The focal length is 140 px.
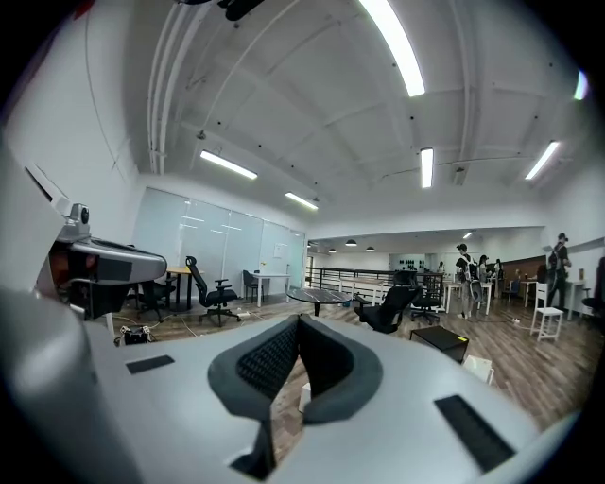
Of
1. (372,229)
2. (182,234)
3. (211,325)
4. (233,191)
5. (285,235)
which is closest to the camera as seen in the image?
(211,325)

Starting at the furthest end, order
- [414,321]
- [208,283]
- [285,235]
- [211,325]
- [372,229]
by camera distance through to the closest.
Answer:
[285,235], [372,229], [208,283], [414,321], [211,325]

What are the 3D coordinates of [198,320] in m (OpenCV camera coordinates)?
(-1.610, 1.173, 1.777)

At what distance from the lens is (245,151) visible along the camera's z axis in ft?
9.249

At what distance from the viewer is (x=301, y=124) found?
7.564 feet

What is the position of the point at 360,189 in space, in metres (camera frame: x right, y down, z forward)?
(1.906, -1.814, 4.259)

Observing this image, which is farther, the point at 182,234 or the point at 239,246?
the point at 239,246

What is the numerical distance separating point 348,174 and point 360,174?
34.4cm

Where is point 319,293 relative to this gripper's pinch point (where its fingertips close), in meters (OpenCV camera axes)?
(0.239, 0.560, 1.654)

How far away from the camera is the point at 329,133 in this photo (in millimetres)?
2469

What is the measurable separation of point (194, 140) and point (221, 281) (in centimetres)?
318.2

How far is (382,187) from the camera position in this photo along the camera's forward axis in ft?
12.907

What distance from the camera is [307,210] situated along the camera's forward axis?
574.4 cm

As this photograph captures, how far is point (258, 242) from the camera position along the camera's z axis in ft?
13.635

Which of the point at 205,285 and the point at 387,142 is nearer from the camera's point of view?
the point at 205,285

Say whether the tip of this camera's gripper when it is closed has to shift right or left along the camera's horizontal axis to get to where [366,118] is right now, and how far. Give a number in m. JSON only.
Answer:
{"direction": "right", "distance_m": 1.180}

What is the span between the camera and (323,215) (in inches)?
213.74

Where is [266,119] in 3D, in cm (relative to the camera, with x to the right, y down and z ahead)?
(-69.3, -245.1, 220.2)

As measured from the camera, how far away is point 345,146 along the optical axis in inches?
107.76

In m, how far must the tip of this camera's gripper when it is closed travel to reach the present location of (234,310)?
3.069

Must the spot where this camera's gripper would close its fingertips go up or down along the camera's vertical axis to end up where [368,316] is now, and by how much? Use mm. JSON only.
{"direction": "down", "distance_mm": 850}

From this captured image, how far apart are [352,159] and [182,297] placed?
16.688 feet

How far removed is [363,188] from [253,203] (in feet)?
11.339

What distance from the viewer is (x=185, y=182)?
8.876 ft

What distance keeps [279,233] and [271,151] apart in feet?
8.308

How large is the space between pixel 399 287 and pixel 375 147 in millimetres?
2986

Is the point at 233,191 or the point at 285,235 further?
the point at 285,235
